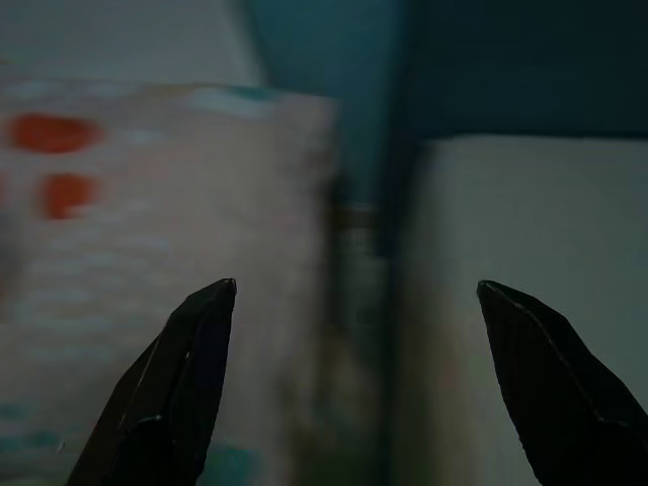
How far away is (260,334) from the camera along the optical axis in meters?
0.293

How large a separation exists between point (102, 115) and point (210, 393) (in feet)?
1.148

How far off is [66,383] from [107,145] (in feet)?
0.611

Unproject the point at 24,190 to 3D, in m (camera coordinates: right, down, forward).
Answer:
(-0.236, -0.037, 0.322)

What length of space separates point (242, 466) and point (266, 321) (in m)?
0.095

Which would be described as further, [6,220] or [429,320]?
[429,320]

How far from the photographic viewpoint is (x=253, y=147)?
14.02 inches

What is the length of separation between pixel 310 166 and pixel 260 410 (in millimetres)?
217

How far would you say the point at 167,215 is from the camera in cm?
31.4

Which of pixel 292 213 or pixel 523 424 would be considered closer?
pixel 523 424

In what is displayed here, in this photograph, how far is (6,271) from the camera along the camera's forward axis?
303 millimetres

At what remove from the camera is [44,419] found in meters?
0.276

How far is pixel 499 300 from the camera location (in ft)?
0.338

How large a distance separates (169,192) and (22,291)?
0.126 meters

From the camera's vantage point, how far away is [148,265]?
0.984ft

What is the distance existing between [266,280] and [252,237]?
0.037 m

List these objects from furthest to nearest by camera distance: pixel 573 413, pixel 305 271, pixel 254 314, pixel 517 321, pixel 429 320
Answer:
pixel 429 320 → pixel 305 271 → pixel 254 314 → pixel 517 321 → pixel 573 413

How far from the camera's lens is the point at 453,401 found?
362 mm

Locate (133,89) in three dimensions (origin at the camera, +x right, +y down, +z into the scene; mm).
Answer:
(-184, -143, 394)

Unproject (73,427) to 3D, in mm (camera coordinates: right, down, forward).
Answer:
(-167, 126, 272)

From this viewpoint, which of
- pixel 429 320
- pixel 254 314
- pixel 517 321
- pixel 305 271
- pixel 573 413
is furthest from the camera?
pixel 429 320

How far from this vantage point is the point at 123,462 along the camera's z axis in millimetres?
61

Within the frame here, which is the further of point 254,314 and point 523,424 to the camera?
point 254,314
